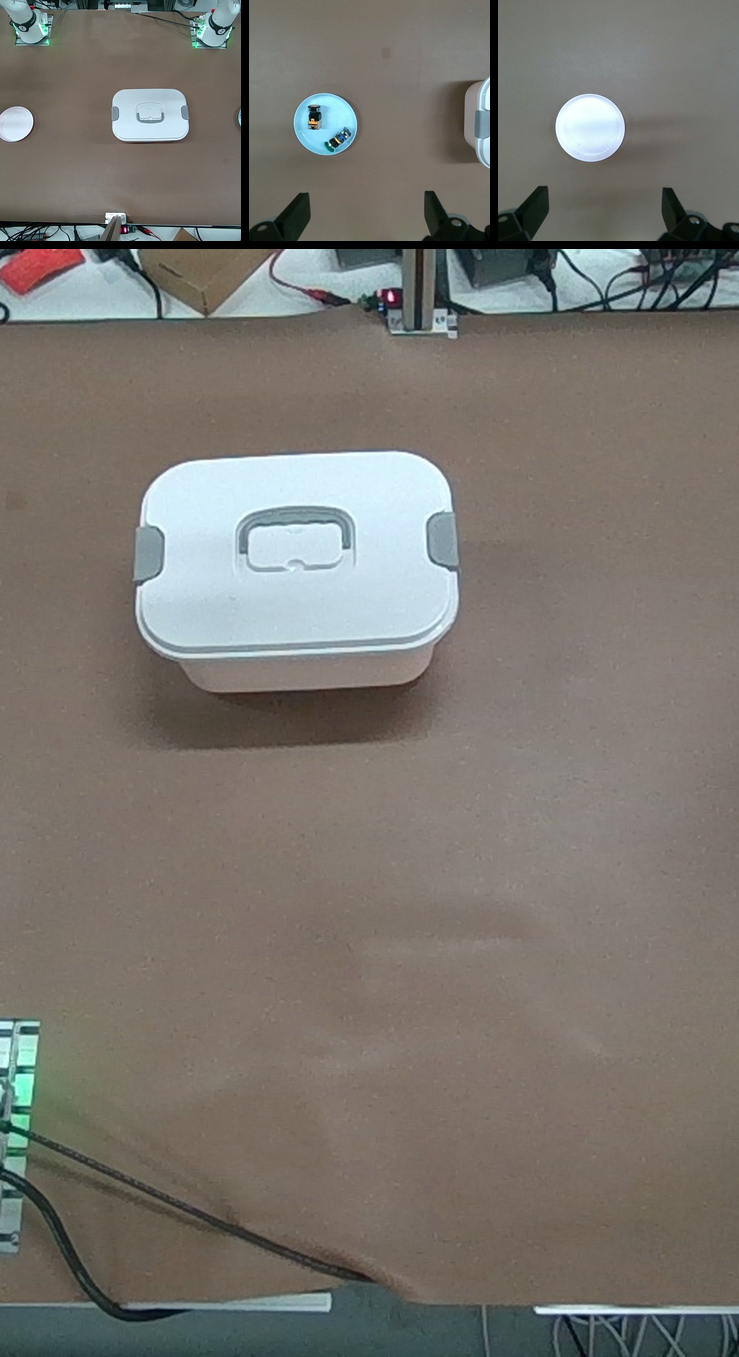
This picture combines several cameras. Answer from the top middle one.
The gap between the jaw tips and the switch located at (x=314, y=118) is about 17.0 inches.
